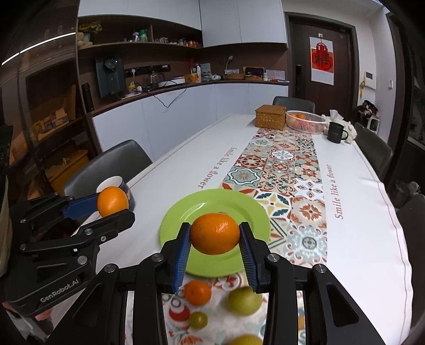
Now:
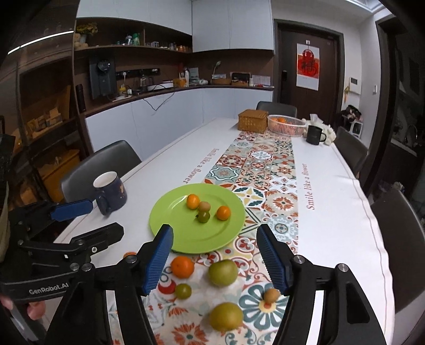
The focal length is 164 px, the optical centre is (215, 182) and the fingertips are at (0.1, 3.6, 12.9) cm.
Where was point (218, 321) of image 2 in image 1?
out of view
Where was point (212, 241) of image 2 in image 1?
[233, 260]
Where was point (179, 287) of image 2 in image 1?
[194, 316]
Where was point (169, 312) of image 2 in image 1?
[182, 341]
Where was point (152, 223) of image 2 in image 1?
[163, 236]
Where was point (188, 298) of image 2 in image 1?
[203, 327]
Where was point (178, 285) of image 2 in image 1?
[192, 313]
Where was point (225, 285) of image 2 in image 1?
[246, 313]
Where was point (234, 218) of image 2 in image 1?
[258, 232]
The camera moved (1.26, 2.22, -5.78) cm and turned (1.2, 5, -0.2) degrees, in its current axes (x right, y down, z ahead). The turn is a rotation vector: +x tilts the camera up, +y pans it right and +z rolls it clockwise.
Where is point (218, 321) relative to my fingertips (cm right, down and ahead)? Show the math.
In image 1: out of view, so can't triangulate
Depth ≈ 16.2 cm
Right of the camera ≈ 0.5 cm
Down from the camera ≈ 18.8 cm
Offset = (right, down, depth) − fingertips = (0.5, 18.8, 16.2) − (0.1, 3.6, 12.9) = (0.4, 15.2, 3.3) cm
Between the fingers? no
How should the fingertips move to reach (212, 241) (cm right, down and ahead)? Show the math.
In image 1: (233, 260)
Lens distortion: too large to triangulate
Depth ≈ 31.1 cm
Right of the camera ≈ -0.4 cm
Down from the camera ≈ 11.5 cm
Offset = (right, down, depth) − fingertips = (-0.4, 11.5, 31.1) − (0.1, 3.6, 12.9) = (-0.5, 7.9, 18.2) cm
Between the fingers? no
